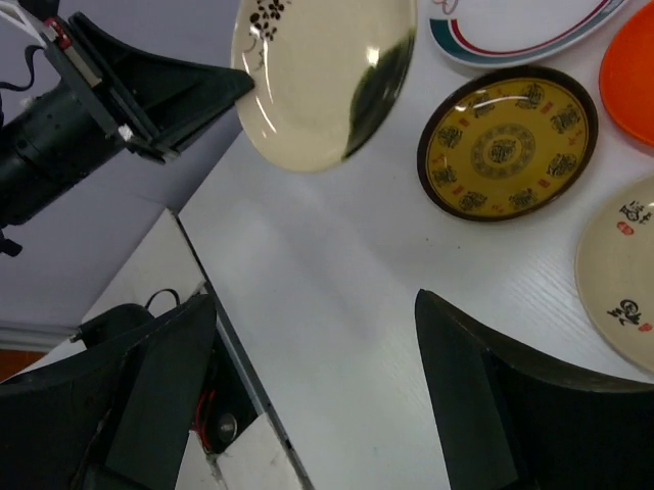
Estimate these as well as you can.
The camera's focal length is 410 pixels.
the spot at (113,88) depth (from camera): 26 centimetres
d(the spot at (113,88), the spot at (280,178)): 28 centimetres
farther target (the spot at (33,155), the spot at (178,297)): The spot at (178,297)
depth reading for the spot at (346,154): 24 centimetres
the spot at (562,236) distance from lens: 32 centimetres
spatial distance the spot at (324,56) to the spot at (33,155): 20 centimetres
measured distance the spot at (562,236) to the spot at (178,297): 48 centimetres
